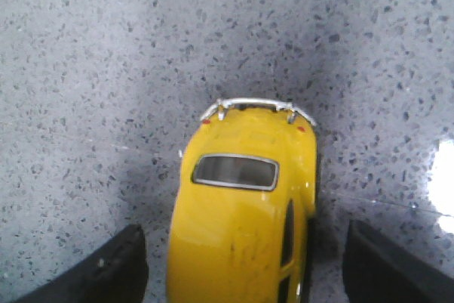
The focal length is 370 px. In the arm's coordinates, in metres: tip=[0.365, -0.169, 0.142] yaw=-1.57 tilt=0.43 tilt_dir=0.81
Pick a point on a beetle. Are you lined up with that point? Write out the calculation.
Beetle: at (237, 245)
Spot straight below the gripper: (240, 267)
Gap right in the picture ≈ 0.003 m
Gap up in the picture ≈ 0.011 m
Picture right, in the arm's axes = (cos(yaw), sin(yaw)) = (cos(-1.57), sin(-1.57)) = (0.001, -1.000)
Picture up, in the arm's axes = (-sin(yaw), cos(yaw)) = (1.000, 0.001)
Move = gap right × picture right + gap up × picture up = 0.003 × (0.001, -1.000) + 0.011 × (1.000, 0.001) = (0.011, -0.003) m
Goal = tip + move = (0.365, -0.169) + (0.011, -0.003) = (0.376, -0.172) m
Distance to move = √(0.011² + (-0.003)²) = 0.011 m
Lined up (within 0.02 m)? 0.011 < 0.02, so yes
